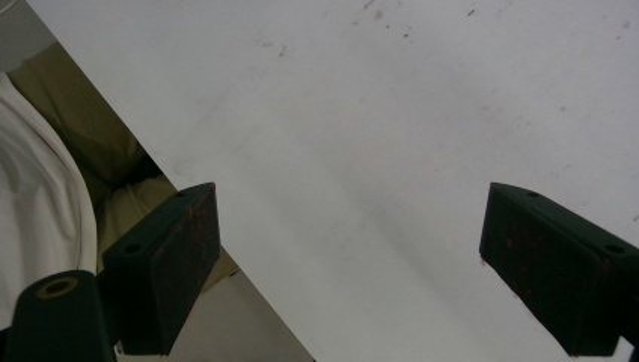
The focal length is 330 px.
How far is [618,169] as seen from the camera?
0.613ft

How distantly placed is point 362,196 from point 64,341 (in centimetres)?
17.6

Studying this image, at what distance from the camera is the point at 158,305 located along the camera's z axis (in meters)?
0.066

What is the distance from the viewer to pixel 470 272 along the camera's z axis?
0.200 meters

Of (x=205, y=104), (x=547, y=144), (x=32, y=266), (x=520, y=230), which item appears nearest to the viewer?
(x=520, y=230)

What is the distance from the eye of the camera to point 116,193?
44.6cm

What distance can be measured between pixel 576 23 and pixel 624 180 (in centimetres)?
9.5

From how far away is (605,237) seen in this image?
6.6 centimetres

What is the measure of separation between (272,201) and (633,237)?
0.700ft

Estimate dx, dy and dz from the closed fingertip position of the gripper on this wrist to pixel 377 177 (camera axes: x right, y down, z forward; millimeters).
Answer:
(29, -9, 96)

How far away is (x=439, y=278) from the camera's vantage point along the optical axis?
203 mm

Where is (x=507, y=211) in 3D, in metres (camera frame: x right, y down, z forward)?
(0.050, 0.008, 0.087)

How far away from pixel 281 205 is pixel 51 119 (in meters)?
0.363

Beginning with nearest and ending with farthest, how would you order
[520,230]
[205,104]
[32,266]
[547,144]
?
[520,230], [547,144], [205,104], [32,266]

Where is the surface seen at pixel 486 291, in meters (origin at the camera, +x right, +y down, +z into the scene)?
(0.102, 0.068, 0.198)

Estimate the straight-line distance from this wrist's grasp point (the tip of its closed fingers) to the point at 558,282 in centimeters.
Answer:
6.2

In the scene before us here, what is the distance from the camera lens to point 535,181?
193mm

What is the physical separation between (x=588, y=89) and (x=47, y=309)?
254 millimetres

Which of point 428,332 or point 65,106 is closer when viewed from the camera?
point 428,332

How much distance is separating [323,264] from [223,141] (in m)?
0.108

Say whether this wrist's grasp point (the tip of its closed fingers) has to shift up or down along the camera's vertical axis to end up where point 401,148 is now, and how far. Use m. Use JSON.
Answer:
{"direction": "up", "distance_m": 0.027}

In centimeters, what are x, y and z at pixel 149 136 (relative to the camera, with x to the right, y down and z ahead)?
(-12.2, -3.2, 23.7)

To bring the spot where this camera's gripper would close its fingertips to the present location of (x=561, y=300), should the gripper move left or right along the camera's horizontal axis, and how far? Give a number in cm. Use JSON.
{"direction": "right", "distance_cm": 4.3}

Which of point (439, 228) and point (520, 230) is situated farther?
point (439, 228)

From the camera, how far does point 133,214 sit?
0.426 m

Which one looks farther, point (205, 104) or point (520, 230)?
point (205, 104)

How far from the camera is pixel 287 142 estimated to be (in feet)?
0.718
